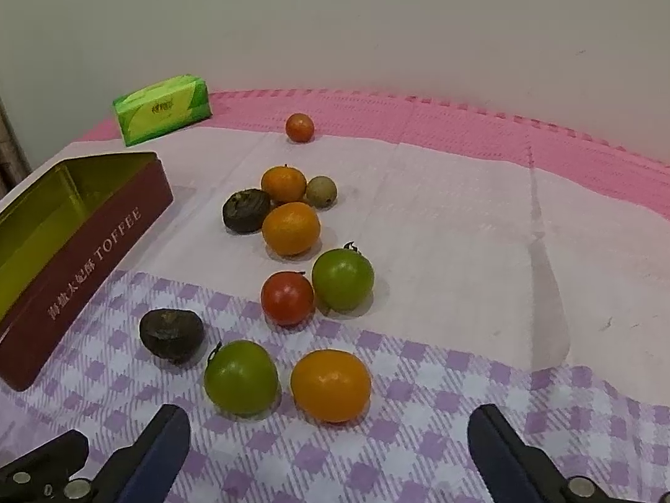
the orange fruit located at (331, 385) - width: 3.9 cm
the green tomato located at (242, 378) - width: 3.8 cm
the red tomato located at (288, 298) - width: 3.1 cm
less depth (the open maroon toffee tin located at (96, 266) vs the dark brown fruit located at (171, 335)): the dark brown fruit
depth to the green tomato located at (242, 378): 17.6 cm
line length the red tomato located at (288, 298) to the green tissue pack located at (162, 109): 40.3 cm
